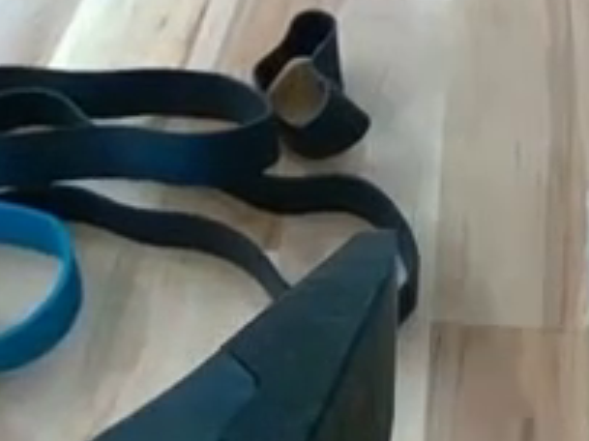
The point at column 85, row 161 — depth?
[a] 6.1 cm
[b] 10.0 cm
[c] 16.5 cm
[d] 27.1 cm
d

Find the depth of the point at column 520, row 149.
[a] 28.8 cm
[b] 62.4 cm
a

What depth would a depth sensor at the camera report for the point at column 294, row 227?
[a] 27.3 cm
[b] 14.7 cm
[c] 50.8 cm
a

Distance from the point at column 520, row 149 to the point at column 587, row 245?
[a] 2.1 cm
[b] 4.1 cm
b

Depth to the point at column 587, row 245, please.
[a] 14.3 cm
[b] 26.2 cm
b

Report the depth value at the point at column 306, row 88.
[a] 7.8 cm
[b] 56.3 cm
[c] 29.2 cm
[d] 15.1 cm
c

